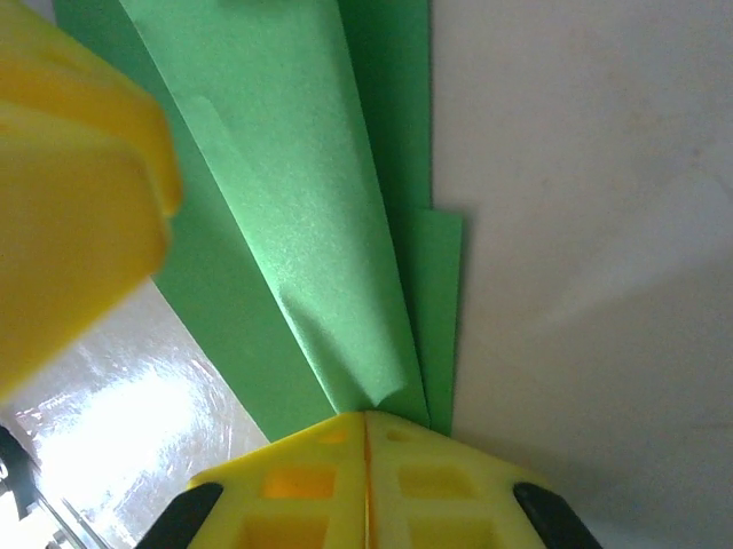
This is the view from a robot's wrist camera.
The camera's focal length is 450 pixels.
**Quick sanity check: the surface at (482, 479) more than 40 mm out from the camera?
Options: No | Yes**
Yes

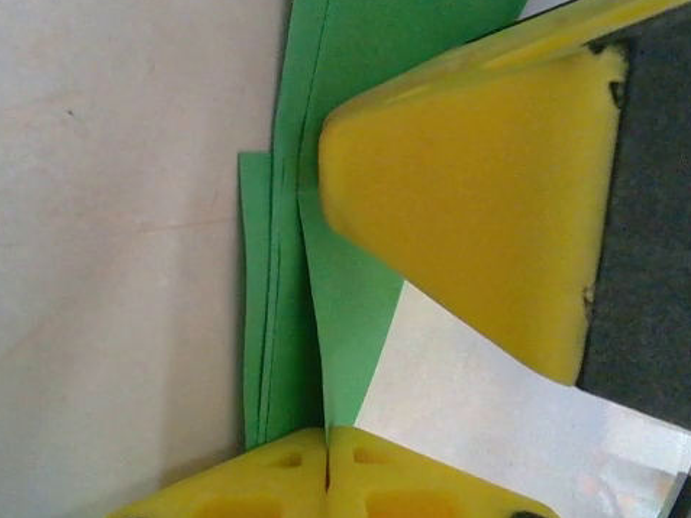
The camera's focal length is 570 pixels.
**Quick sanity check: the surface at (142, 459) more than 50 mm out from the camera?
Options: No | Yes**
Yes

